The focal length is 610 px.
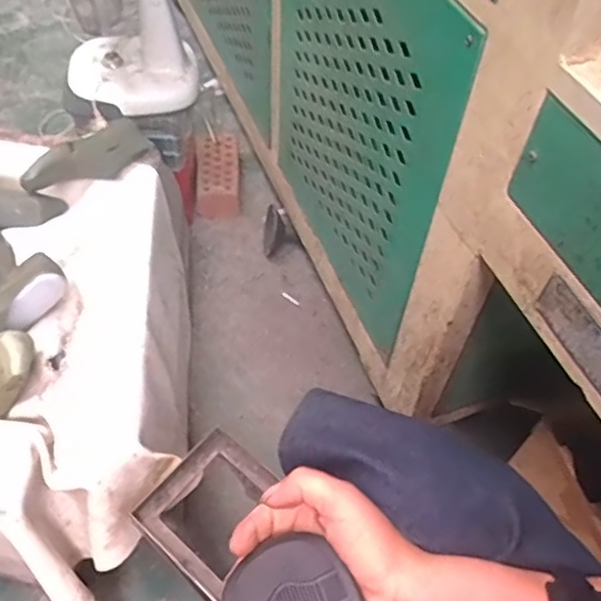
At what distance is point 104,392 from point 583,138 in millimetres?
743

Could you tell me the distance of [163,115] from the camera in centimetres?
134.4

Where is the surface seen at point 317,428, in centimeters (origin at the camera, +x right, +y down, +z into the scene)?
(1.3, 10.3, 48.8)

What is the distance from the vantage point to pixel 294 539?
404 millimetres

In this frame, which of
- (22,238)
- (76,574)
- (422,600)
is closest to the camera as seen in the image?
(422,600)

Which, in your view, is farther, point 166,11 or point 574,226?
point 166,11

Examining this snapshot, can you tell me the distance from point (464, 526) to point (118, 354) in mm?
707

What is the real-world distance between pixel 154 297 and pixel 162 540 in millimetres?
416

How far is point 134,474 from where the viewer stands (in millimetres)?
893

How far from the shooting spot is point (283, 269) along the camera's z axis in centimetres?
151.5

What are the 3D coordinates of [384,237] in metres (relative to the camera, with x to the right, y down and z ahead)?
(0.134, -0.101, 0.972)

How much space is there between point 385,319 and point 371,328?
0.249ft

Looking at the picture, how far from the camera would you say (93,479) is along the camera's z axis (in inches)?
33.96

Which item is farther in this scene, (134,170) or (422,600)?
(134,170)

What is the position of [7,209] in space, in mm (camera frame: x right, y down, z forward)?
(-556, -173, 1150)

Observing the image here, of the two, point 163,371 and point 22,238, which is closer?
point 163,371

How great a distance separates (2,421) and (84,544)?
0.234 metres

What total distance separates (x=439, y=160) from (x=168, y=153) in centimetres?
82.7

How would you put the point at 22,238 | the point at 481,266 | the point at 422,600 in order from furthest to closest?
the point at 22,238 → the point at 481,266 → the point at 422,600

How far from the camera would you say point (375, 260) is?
1.028 metres

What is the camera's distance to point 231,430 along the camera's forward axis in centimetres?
127.4

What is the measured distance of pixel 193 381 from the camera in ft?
4.356

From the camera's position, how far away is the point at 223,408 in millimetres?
1293
